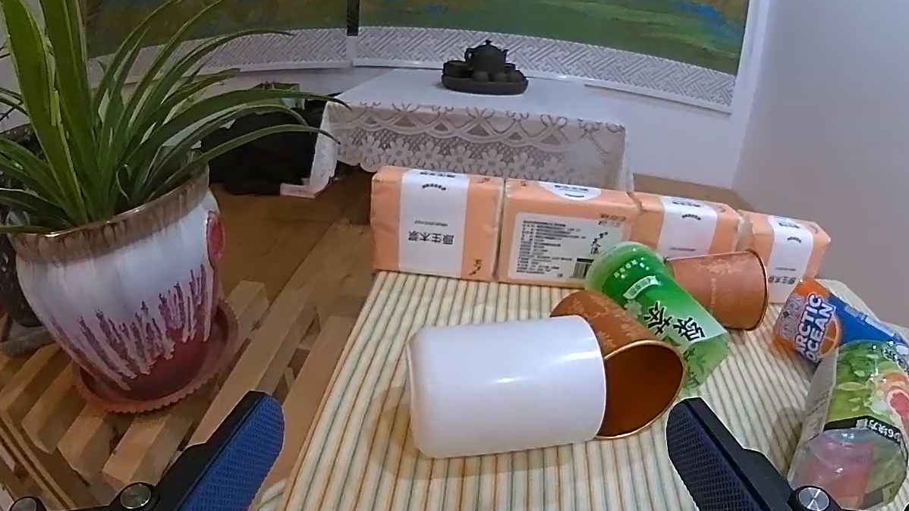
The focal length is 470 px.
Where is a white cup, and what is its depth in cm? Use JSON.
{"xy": [526, 383], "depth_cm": 22.4}
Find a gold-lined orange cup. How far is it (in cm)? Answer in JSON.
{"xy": [644, 369], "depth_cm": 27.9}
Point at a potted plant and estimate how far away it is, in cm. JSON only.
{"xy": [113, 225], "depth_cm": 19.3}
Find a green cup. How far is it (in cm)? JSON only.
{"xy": [627, 273], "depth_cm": 33.8}
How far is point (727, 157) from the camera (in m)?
1.723
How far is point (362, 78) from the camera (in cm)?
166.3
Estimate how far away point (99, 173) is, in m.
0.218
